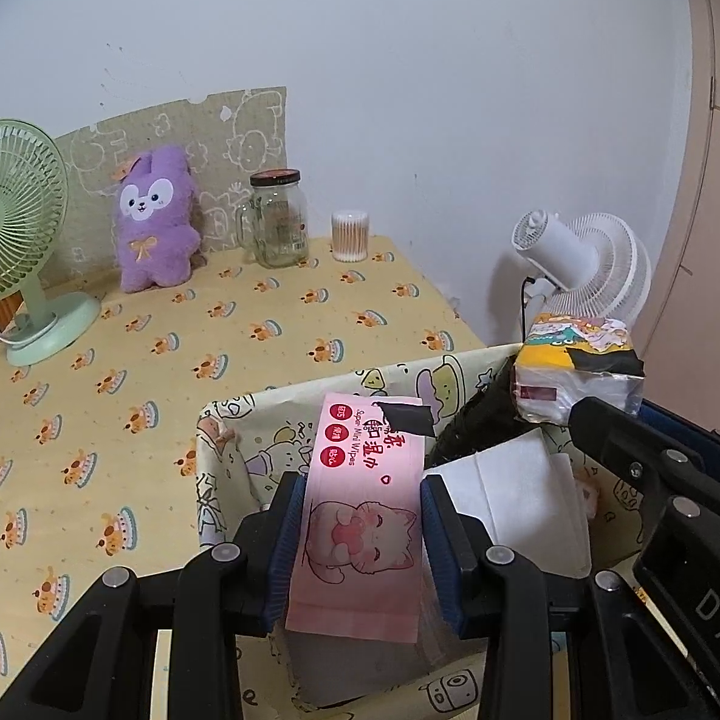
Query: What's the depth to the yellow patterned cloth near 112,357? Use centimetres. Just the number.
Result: 36.5
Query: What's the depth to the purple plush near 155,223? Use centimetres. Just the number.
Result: 43.7
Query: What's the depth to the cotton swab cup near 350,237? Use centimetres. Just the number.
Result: 52.2
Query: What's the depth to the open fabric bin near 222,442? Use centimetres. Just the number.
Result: 16.7
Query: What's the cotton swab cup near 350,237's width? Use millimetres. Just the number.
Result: 57
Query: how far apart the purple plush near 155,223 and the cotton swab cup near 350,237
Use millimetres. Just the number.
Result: 290
